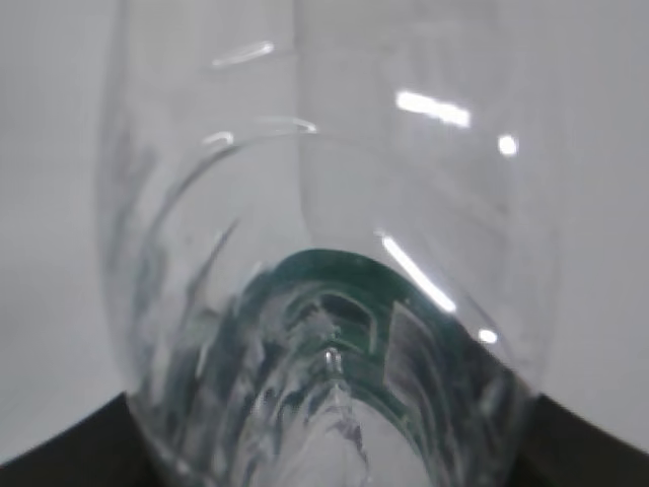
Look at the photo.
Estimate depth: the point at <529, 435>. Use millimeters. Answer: 71 mm
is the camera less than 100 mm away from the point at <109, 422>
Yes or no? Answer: yes
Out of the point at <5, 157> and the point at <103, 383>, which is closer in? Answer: the point at <5, 157>
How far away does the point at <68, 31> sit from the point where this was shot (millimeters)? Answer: 239 mm
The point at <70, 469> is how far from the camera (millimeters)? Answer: 62 mm
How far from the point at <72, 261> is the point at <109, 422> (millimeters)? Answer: 195 mm
